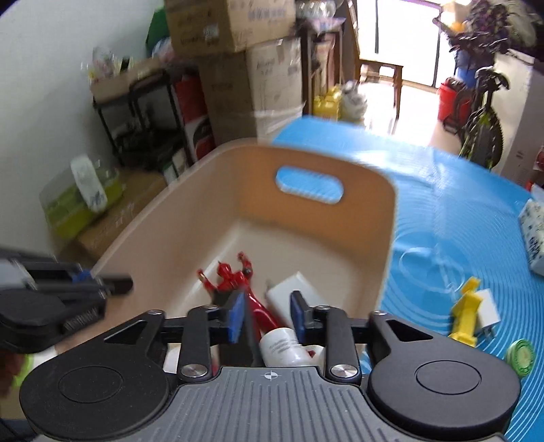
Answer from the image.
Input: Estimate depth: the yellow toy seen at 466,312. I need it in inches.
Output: 8.1 in
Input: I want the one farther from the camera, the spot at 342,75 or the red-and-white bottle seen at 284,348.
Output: the spot at 342,75
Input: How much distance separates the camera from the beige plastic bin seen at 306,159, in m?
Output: 0.267 m
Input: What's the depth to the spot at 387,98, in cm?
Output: 184.5 cm
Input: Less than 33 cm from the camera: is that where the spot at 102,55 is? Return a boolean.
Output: false
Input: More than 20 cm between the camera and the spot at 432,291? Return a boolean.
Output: true
